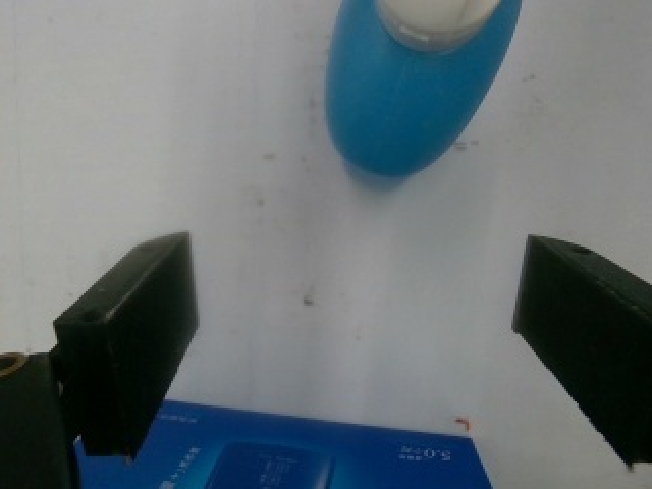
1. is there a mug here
Nope
2. Where in the image can you see the box? (Use "none" if it's out of view.)
column 286, row 457
3. closer to camera: the spot at pixel column 365, row 469 or the spot at pixel column 212, row 210?
spot at pixel column 365, row 469
